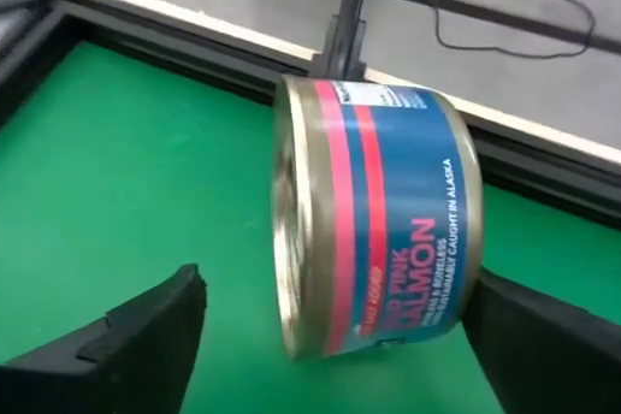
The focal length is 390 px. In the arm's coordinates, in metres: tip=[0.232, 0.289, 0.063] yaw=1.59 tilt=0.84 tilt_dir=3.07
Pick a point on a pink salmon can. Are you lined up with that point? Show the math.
Pink salmon can: pixel (376, 214)
Where the gripper would land if it went straight down: (330, 286)
Error right in the picture ~ 0.004 m
Error up in the picture ~ 0.005 m
Picture right, in the arm's axes = (cos(yaw), sin(yaw)) = (cos(1.59), sin(1.59)) = (-0.019, 1.000)
Picture up, in the arm's axes = (-sin(yaw), cos(yaw)) = (-1.000, -0.019)
Move = error right * picture right + error up * picture up = 0.004 * (-0.019, 1.000) + 0.005 * (-1.000, -0.019) = (-0.005, 0.004) m
Goal = tip + move = (0.232, 0.289) + (-0.005, 0.004) = (0.227, 0.293) m
Distance to move = sqrt((-0.005)**2 + 0.004**2) = 0.006 m
Lined up (within 0.02 m)? 0.006 < 0.02, so yes
